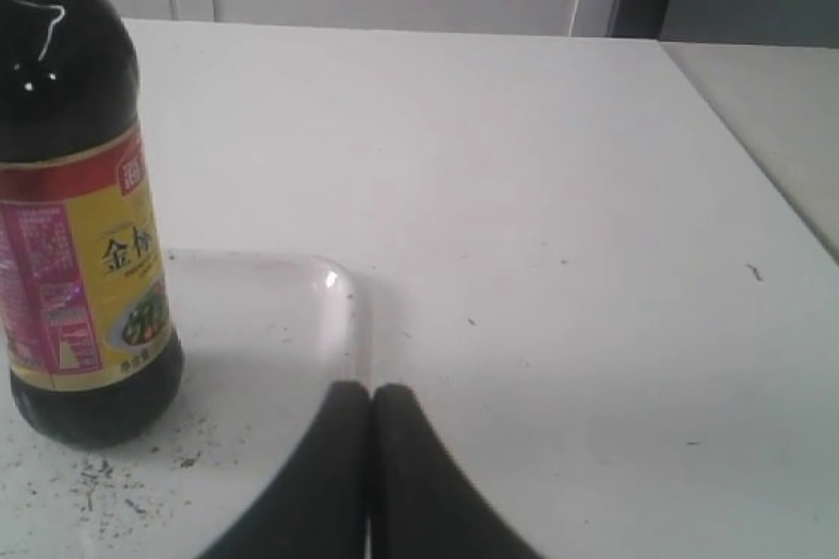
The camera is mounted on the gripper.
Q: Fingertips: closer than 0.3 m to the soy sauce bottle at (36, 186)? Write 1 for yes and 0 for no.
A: 1
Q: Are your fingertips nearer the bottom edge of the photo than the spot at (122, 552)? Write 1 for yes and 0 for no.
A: 0
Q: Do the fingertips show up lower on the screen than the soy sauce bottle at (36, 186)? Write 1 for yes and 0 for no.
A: 1
